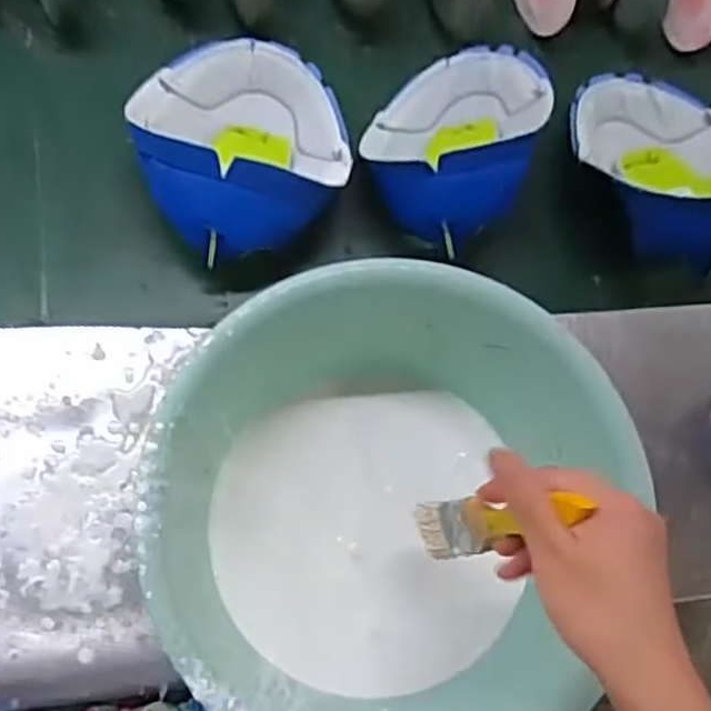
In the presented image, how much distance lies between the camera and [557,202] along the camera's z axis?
25.43 inches

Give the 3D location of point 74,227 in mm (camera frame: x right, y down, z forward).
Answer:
(-216, -91, 599)

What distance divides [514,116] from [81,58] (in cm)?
35.0

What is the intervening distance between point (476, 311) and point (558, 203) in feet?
0.66

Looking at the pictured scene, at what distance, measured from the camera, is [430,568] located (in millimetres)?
520

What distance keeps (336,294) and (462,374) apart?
132 mm

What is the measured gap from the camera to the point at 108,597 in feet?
1.62

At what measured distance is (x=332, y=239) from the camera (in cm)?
63.1

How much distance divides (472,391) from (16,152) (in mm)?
396

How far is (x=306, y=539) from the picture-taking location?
525 millimetres

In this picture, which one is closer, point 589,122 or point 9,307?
point 9,307

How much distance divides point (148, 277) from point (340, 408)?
7.32 inches

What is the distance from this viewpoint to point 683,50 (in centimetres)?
73.9

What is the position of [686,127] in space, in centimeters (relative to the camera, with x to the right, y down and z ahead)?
(27.9, -18.2, 68.8)

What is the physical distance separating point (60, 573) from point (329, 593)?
7.45 inches

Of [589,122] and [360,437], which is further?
[589,122]

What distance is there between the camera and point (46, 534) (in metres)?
0.50

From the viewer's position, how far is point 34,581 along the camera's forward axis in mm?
488

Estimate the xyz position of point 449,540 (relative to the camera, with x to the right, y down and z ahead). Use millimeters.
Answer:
(59, 120, 457)

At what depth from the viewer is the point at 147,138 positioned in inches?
21.98
